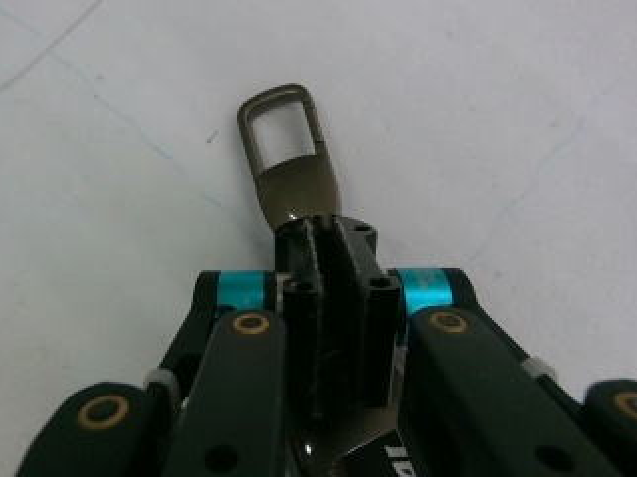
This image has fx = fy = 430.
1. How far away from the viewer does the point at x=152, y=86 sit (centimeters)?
Around 11.8 centimeters.
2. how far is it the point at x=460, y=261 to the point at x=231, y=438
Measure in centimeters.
My estimate is 8.6 centimeters.
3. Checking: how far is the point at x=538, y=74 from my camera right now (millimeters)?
Depth: 127 millimeters.
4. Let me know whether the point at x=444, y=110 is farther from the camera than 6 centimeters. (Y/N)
Y
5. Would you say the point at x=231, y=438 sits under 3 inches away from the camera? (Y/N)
Y
